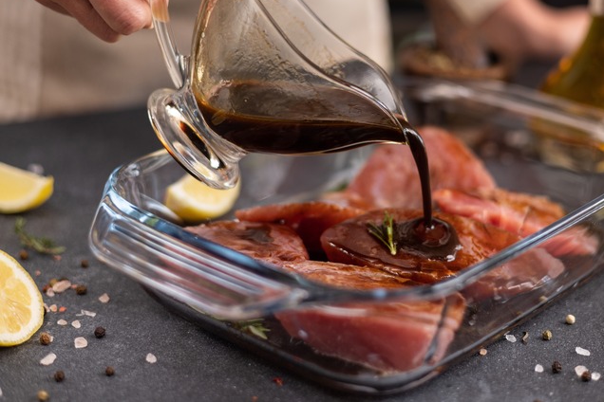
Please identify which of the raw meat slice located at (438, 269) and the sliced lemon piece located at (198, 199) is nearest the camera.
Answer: raw meat slice
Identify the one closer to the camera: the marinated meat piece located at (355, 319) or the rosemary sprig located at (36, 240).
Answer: marinated meat piece
